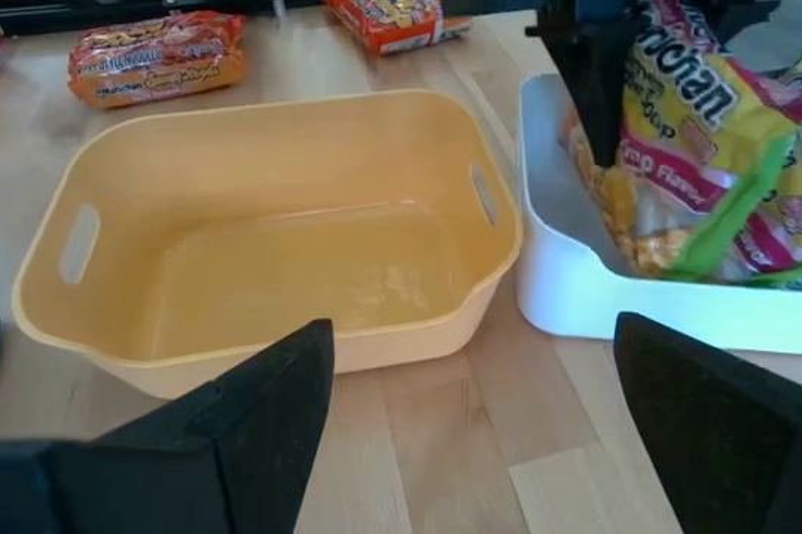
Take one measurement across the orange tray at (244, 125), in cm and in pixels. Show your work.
True size: about 20.5 cm
Edges: (17, 277), (513, 206)
Size in the image = sqrt((513 - 17)^2 + (277 - 206)^2) = 501 px
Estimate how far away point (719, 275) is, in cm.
22.5
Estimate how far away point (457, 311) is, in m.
0.207
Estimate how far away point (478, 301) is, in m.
0.209
